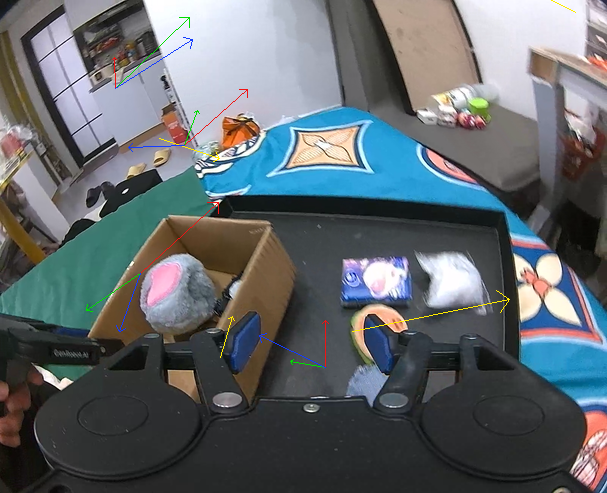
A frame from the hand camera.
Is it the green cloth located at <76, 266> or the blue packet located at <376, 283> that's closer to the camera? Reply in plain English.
It's the blue packet.
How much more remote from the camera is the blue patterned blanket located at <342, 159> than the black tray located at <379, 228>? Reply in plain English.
by 5.1 inches
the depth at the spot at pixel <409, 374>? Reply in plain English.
Roughly 2.6 inches.
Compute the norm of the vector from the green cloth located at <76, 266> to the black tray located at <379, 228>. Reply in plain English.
I get 24.4 inches.
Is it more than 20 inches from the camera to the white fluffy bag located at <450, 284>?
no
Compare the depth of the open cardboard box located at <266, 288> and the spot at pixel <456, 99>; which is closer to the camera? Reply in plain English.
Looks like the open cardboard box located at <266, 288>.
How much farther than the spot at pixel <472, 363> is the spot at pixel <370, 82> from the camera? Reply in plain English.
Roughly 21.9 inches farther from the camera.
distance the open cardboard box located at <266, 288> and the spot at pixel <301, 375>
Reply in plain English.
I'd say 3.6 inches.
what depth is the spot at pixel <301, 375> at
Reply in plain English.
10.1 inches or so.
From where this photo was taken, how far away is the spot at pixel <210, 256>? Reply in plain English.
12.9 inches.
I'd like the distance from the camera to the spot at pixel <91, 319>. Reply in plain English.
Somewhere near 14.1 inches.
